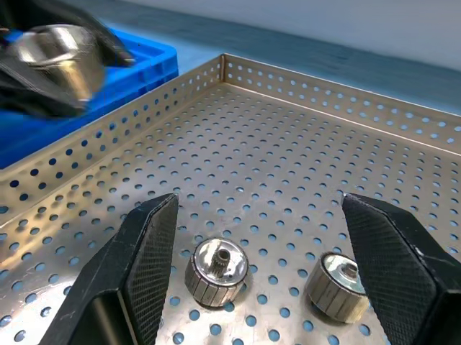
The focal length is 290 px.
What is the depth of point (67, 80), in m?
0.12
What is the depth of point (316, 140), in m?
0.30
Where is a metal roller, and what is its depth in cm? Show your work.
Location: (217, 269)
Edges: (200, 303), (231, 241)
Size in pixels = sqrt((231 - 200)**2 + (303 - 241)**2) = 69 px
Real size ~ 4.1 cm
Distance = focal length * real size / size in pixels = 290 * 4.1 / 69 = 17.2 cm
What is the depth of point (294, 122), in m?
0.33
